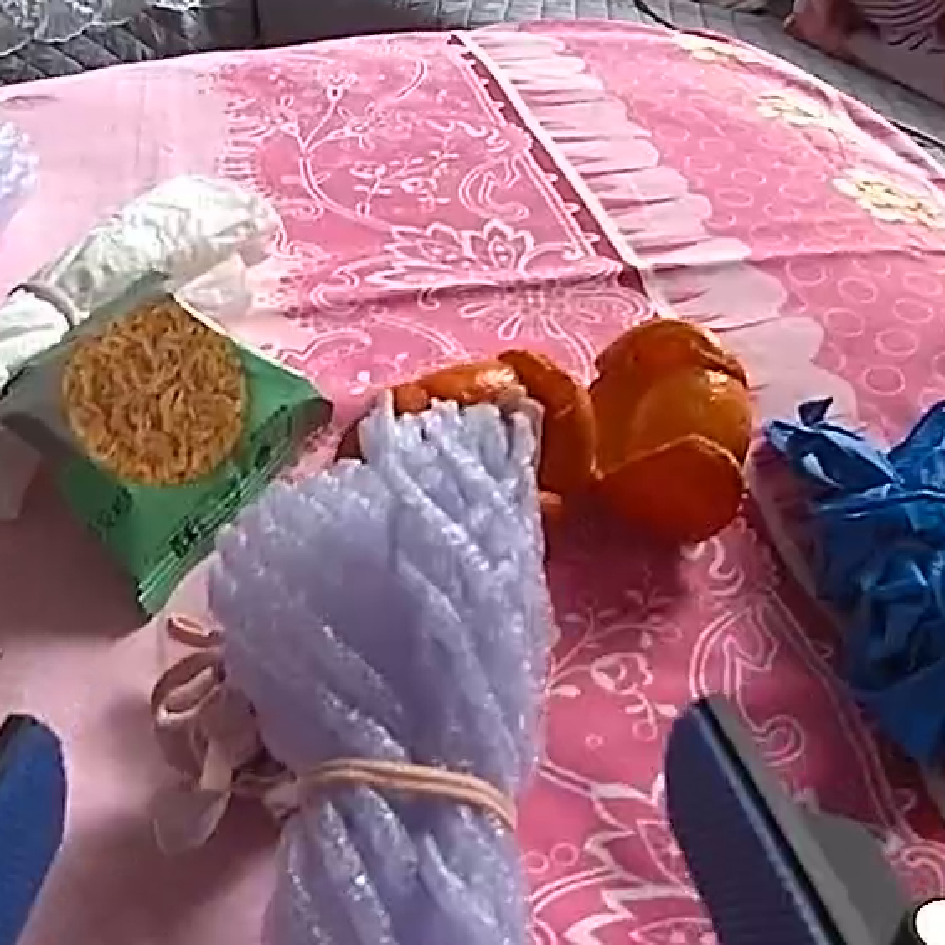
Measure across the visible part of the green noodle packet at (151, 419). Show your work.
Physical size ≈ 5.9 cm
Edge pixels: (73, 510), (225, 334)
Size in the image = √((225 − 73)² + (510 − 334)²) = 233 px
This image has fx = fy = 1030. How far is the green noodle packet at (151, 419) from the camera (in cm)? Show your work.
Depth = focal length × physical size / size in the image = 1030 × 5.9 / 233 = 26.1 cm
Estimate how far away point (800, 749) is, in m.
0.212
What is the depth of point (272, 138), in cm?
43.2
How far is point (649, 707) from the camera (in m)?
0.223
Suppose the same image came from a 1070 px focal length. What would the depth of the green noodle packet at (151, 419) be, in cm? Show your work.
Depth = focal length × physical size / size in the image = 1070 × 5.9 / 233 = 27.1 cm
